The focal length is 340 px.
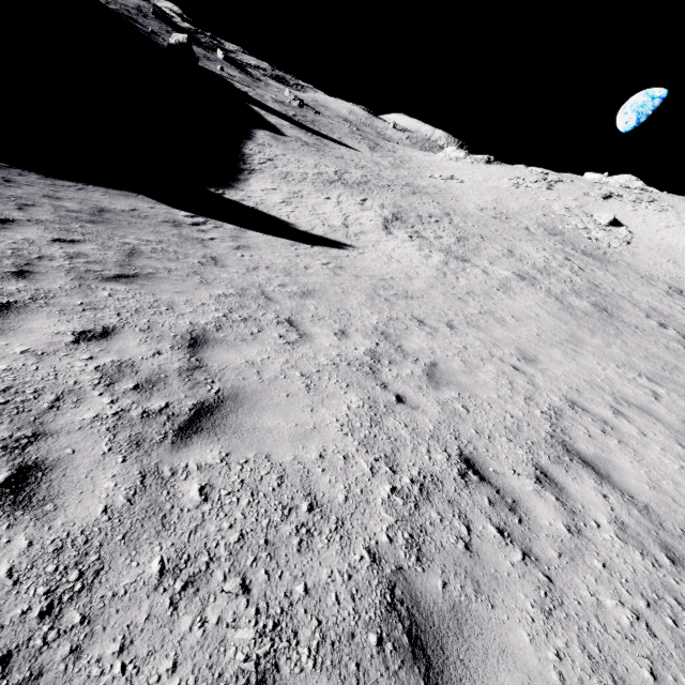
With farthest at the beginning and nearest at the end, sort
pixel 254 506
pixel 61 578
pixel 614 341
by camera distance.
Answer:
pixel 614 341 > pixel 254 506 > pixel 61 578

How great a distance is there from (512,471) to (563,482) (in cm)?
77

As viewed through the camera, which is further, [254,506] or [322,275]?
[322,275]

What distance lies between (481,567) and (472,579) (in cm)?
17

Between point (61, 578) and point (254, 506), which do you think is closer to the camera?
point (61, 578)

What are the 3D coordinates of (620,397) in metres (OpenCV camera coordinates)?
(6.43, 1.28, 7.93)

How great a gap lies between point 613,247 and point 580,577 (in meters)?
42.6

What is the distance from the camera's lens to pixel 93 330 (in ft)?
14.0

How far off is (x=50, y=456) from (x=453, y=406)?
4.85 m

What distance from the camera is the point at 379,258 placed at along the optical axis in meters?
16.4

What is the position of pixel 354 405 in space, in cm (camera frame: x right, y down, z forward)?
(16, 83, 455)

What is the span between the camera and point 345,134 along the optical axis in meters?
64.1

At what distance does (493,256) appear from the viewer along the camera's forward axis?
71.0 ft

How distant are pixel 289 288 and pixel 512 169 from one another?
65.7m

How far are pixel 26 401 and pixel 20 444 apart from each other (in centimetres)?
55

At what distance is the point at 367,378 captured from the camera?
17.9ft

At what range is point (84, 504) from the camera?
2.23 metres

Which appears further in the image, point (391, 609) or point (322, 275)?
point (322, 275)

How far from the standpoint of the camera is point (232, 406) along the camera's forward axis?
3.72 metres

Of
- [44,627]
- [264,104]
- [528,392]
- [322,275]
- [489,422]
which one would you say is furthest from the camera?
[264,104]

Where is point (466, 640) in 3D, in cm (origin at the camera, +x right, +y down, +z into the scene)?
(81, 194, 223)

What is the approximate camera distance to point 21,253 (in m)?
5.61

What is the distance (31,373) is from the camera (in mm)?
3195
